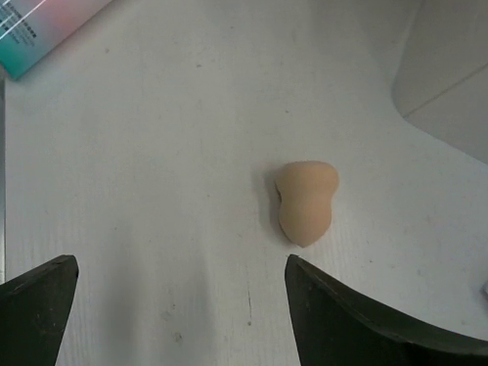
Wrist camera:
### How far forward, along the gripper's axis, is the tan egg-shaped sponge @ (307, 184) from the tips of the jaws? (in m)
0.088

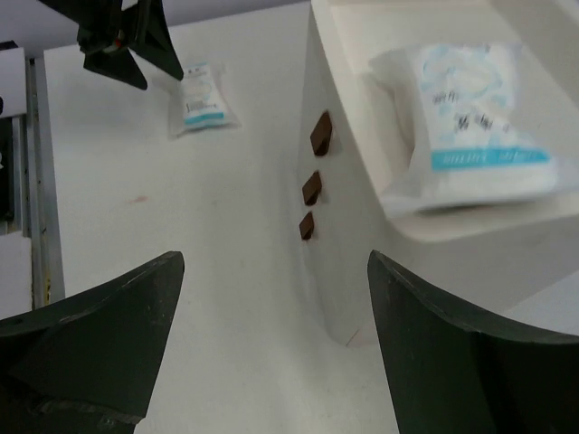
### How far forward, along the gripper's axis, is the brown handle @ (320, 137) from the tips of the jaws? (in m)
0.157

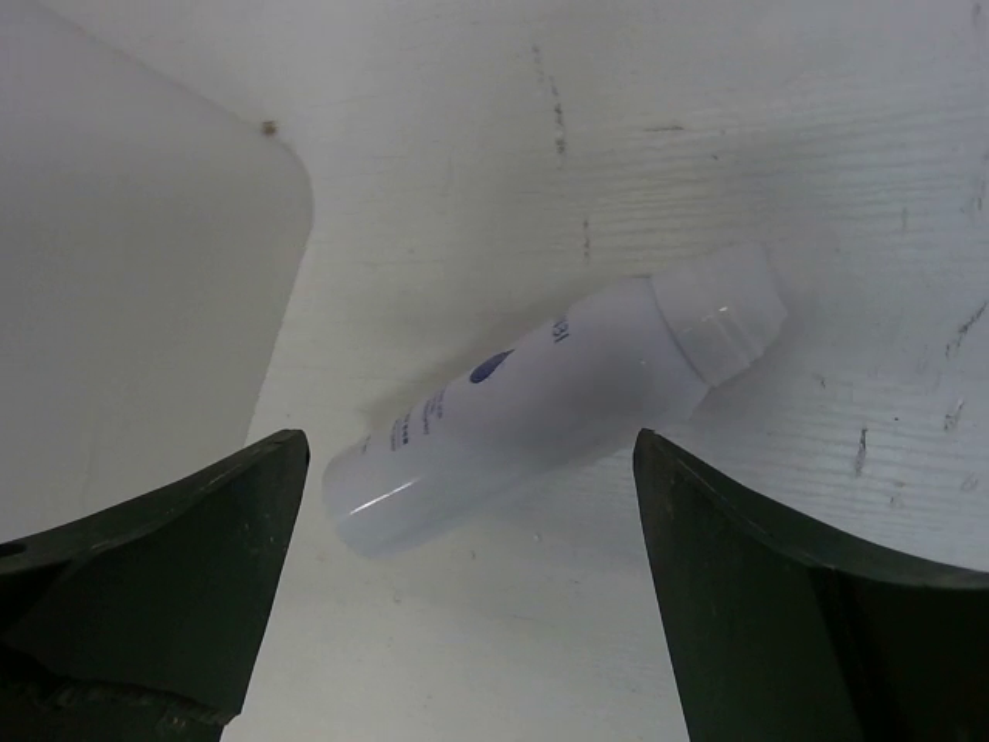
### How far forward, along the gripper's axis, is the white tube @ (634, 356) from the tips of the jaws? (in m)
0.022

